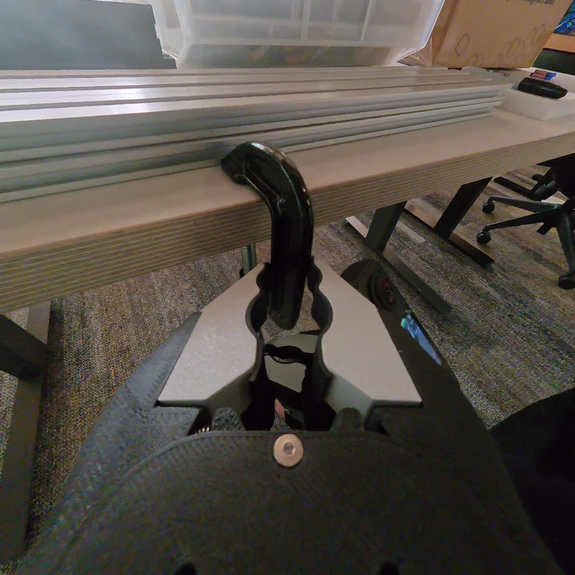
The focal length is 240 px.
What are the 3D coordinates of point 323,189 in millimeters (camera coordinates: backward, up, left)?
(-153, 62, -23)

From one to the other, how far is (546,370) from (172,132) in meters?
1.273

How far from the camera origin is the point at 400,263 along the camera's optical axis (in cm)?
112.3

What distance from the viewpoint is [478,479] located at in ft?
0.162

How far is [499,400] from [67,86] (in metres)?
1.134

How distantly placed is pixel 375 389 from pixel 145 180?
15.8cm

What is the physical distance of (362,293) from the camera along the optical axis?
0.109 m

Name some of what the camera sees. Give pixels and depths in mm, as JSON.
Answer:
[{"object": "black C-clamp", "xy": [281, 199], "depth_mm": 121}]

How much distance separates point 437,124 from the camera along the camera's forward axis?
0.811ft

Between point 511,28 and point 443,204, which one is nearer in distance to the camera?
point 511,28

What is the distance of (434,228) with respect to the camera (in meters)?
1.324

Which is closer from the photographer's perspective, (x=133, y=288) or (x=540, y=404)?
(x=540, y=404)

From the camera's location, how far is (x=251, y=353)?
77 millimetres

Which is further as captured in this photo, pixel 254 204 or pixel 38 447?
pixel 38 447

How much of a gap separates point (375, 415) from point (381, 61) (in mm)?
537

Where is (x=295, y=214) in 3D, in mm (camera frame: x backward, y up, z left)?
(-119, 36, -4)

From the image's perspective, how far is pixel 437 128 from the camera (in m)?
0.243

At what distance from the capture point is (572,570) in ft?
0.501
